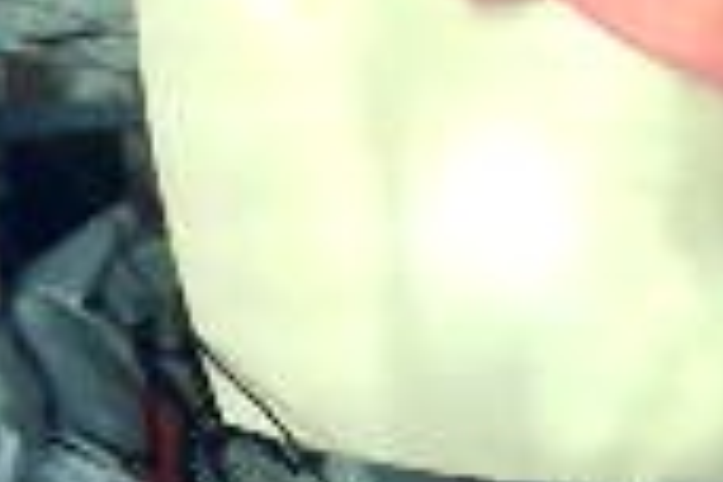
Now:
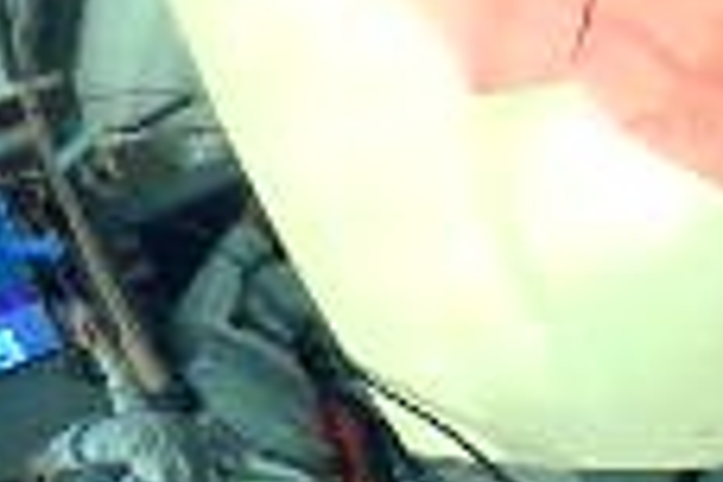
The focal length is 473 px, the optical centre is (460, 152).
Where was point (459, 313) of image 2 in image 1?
[309, 298]
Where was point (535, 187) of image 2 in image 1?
[404, 203]
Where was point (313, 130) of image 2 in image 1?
[228, 102]
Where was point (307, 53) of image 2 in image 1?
[246, 35]
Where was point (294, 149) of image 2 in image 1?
[205, 113]
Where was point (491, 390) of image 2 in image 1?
[319, 375]
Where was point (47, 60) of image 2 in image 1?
out of view
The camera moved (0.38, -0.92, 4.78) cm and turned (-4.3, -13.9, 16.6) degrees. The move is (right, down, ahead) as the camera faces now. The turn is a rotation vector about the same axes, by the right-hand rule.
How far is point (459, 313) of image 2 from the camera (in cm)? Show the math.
Match in image 1: (309, 298)
Lens distortion: too large to triangulate
Depth ≈ 29.9 cm
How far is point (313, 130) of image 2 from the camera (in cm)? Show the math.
Match in image 1: (228, 102)
Lens distortion: too large to triangulate
Depth ≈ 32.3 cm
